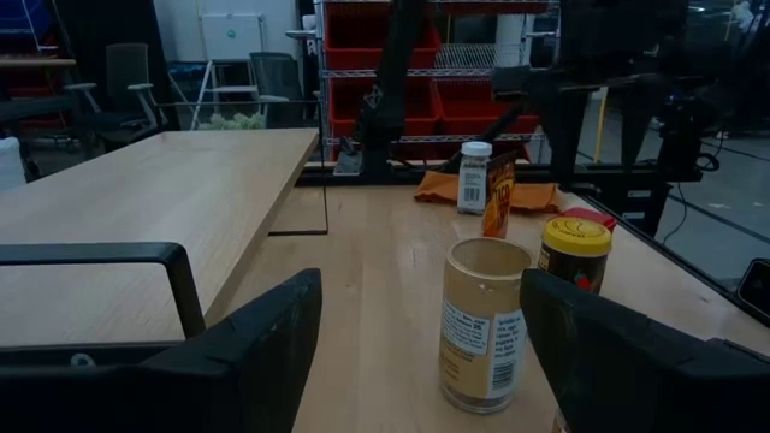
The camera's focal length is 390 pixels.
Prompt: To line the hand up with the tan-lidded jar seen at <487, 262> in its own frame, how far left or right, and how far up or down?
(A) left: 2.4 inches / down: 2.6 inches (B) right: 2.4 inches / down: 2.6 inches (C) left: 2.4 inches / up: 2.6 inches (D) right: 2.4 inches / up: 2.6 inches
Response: B

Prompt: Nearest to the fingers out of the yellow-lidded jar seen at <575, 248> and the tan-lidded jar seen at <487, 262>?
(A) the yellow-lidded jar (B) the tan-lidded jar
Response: B

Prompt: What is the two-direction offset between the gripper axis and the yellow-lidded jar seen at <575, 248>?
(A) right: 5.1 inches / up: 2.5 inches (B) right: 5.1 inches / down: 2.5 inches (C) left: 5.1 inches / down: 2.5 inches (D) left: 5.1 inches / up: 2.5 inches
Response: B

